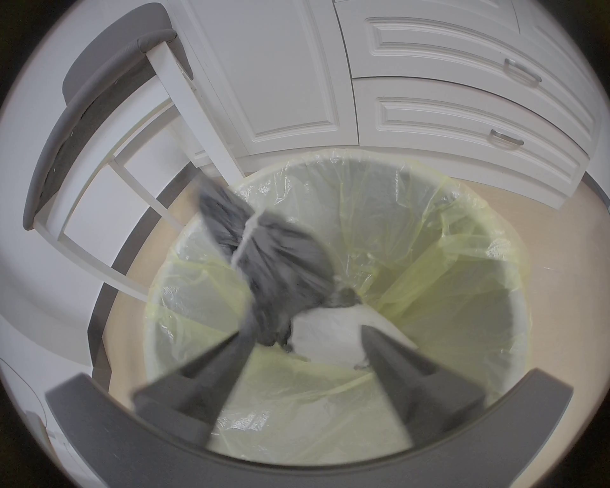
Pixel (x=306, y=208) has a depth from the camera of 15 cm.
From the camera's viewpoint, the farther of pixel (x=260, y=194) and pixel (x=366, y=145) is pixel (x=366, y=145).
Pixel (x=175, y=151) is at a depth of 74 cm.
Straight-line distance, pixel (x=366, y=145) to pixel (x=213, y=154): 39 cm.
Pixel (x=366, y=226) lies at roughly 14 cm from the camera.
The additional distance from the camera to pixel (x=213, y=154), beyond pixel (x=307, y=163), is 6 cm.
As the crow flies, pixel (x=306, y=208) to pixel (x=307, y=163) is 4 cm.
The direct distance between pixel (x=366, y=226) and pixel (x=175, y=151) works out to 116 cm.
